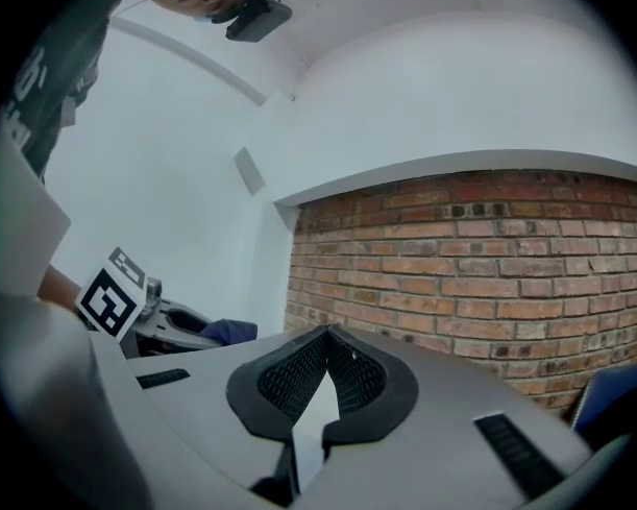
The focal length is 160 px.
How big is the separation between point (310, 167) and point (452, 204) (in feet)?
1.857

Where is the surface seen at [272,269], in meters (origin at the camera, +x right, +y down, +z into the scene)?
(-0.228, 0.073, 0.771)

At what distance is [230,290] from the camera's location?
74.4 cm

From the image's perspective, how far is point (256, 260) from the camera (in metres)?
0.710

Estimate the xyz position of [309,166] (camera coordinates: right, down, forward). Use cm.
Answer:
(-4.3, -38.5, 63.0)

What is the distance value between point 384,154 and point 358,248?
34.3 cm

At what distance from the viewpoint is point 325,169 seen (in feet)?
1.851

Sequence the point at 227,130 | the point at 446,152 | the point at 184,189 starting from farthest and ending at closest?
the point at 227,130 → the point at 184,189 → the point at 446,152

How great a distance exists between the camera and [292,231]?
0.857m

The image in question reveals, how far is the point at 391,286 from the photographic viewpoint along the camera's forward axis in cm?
49.2

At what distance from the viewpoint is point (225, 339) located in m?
0.185

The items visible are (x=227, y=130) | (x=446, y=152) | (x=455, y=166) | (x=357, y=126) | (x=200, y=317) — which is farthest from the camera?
(x=227, y=130)

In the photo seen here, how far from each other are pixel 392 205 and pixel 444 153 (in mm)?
253

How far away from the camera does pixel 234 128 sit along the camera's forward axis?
70.4cm

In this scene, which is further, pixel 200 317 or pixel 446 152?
pixel 446 152

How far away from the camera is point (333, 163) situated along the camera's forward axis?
1.790 feet

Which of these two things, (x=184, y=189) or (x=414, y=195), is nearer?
(x=414, y=195)

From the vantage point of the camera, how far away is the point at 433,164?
0.352 m

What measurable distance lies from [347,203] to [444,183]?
387 mm

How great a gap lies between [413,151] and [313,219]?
529mm

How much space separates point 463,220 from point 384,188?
309 mm

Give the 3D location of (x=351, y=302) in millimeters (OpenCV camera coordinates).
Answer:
(124, 181, 573)

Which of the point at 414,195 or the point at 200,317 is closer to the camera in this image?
the point at 200,317
